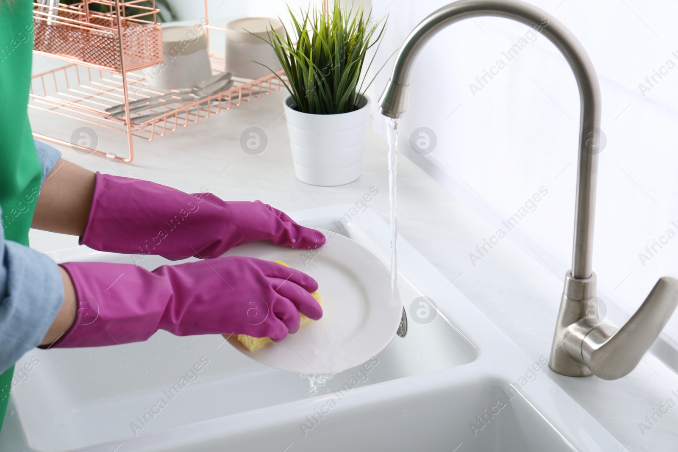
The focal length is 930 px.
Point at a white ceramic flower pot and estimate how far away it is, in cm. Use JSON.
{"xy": [327, 144], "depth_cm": 131.8}
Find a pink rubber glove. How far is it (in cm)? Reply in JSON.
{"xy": [186, 301], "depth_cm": 88.0}
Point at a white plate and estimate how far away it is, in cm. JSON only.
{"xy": [342, 308], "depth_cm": 100.1}
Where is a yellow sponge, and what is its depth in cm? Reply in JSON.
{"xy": [266, 340], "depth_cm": 92.9}
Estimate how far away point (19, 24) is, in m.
0.894
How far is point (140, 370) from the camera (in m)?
1.110
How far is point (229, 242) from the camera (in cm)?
105.9
